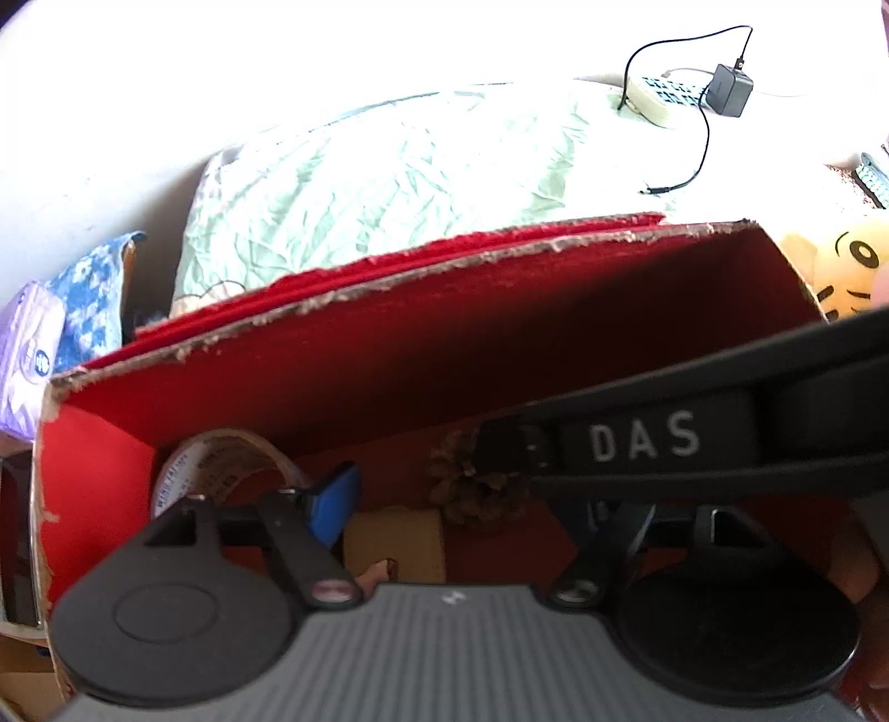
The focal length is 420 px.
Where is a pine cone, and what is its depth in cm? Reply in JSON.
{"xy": [473, 489], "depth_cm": 18.1}
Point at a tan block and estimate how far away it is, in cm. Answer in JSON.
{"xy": [394, 545], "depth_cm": 16.3}
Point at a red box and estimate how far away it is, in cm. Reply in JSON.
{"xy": [388, 345], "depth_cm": 14.3}
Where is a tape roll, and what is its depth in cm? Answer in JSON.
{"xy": [221, 461], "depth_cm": 18.1}
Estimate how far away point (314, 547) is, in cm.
7.3
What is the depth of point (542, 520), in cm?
20.3
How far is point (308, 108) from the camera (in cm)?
37.5
